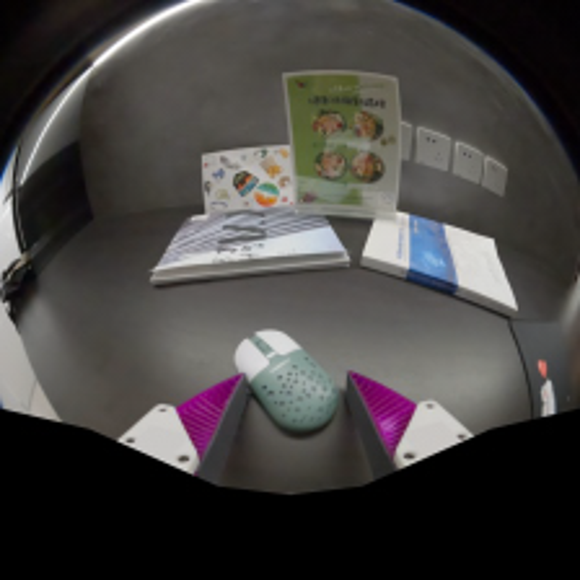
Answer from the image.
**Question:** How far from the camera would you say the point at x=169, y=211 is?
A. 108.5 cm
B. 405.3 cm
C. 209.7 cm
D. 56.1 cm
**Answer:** D

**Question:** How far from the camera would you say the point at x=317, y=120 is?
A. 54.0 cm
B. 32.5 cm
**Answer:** B

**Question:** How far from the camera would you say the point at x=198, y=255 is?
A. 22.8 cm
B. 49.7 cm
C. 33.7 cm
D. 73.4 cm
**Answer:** C

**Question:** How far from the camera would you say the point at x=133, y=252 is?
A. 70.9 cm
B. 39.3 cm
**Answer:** B

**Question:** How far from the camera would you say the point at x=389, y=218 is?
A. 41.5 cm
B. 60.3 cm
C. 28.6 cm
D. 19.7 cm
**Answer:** A

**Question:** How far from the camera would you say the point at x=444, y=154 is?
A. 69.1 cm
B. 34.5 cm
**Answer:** B

